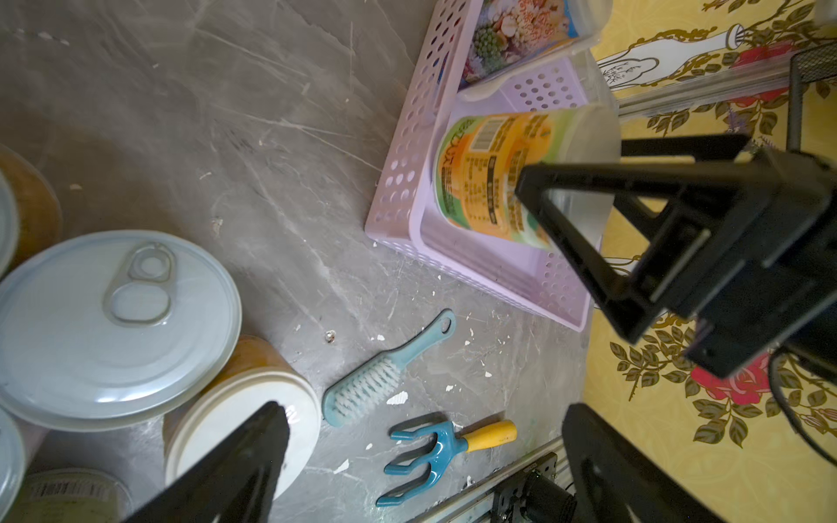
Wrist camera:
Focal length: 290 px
TCP lateral offset to the larger round lid seen at [120, 309]:
Left 120 mm
the larger round lid seen at [120, 309] vertical alignment error from the gripper's centerline, hand camera:
Up 17 mm
the larger round lid seen at [120, 309] depth:
116 mm
